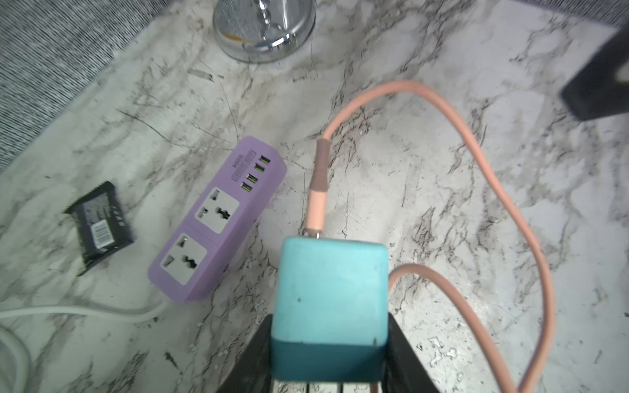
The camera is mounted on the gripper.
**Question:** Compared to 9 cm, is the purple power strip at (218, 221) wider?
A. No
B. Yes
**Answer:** A

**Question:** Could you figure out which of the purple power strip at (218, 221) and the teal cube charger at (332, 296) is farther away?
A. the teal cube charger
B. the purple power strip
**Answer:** B

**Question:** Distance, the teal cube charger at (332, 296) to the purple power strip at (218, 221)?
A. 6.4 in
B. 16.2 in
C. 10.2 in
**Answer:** A

